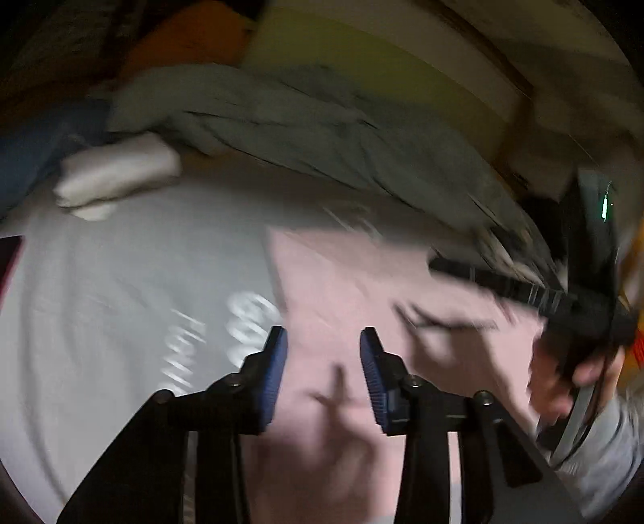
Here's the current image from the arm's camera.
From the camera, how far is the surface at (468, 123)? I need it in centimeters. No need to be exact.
97 centimeters

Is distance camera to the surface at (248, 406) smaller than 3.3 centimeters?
no

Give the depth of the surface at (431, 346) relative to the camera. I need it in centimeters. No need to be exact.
23 centimeters

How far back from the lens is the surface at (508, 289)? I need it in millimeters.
115 millimeters

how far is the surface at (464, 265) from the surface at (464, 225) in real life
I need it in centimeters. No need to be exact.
53 centimeters

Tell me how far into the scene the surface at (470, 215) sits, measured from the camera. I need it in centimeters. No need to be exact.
59 centimeters

